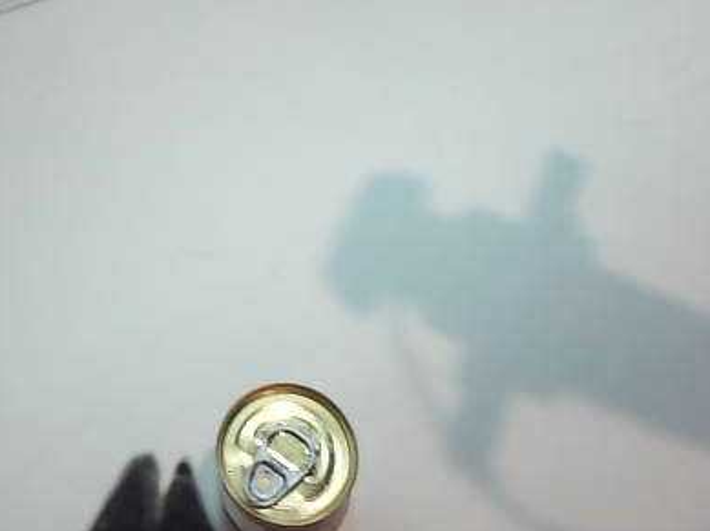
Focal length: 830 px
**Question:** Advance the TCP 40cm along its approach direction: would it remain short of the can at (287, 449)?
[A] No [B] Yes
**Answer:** [A]

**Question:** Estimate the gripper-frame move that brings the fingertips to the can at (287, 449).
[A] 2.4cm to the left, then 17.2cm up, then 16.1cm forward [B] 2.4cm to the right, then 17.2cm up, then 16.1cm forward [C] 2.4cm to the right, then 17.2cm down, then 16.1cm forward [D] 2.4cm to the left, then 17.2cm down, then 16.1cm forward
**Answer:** [C]

